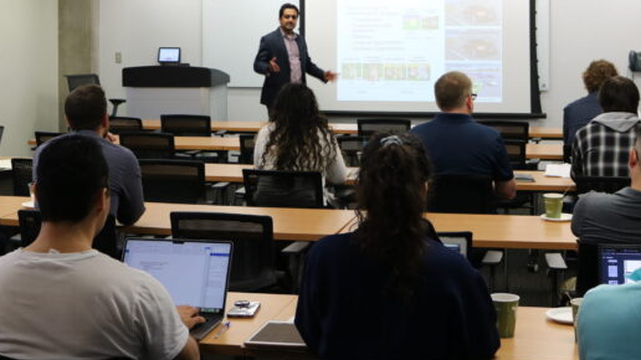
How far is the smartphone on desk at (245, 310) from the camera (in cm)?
360.4
